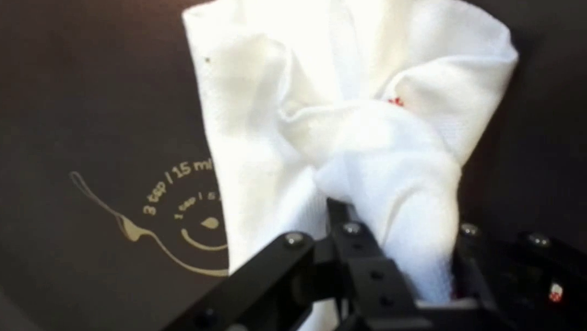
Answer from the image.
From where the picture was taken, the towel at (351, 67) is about 6 in away.
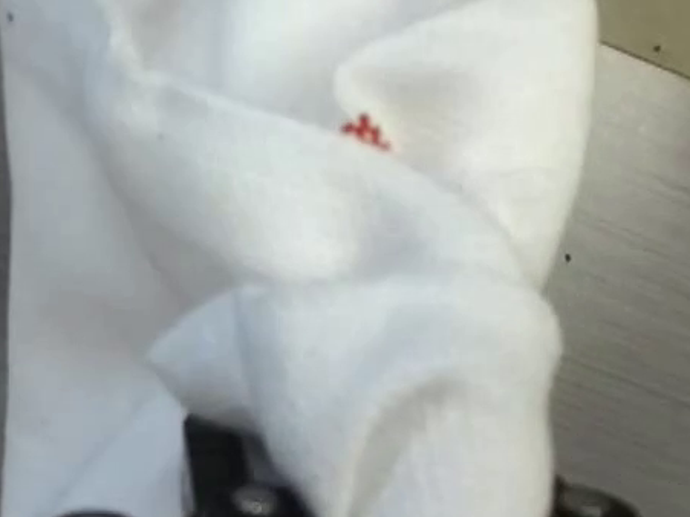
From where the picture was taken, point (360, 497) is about 5 in away.
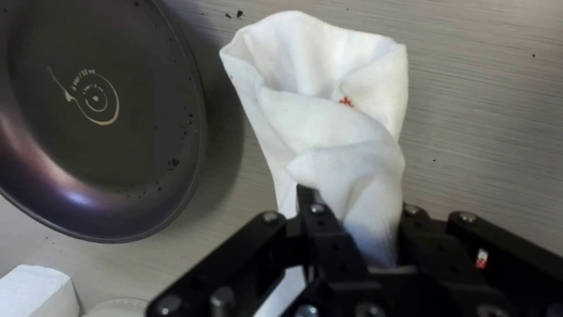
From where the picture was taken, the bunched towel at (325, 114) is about 6 in away.
